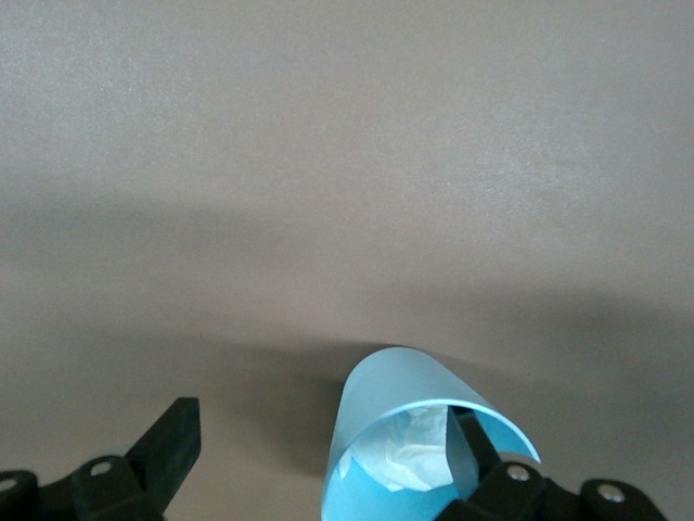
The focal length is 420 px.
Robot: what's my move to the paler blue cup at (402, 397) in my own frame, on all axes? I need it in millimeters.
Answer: 29 to the right / 18 up / 16 back
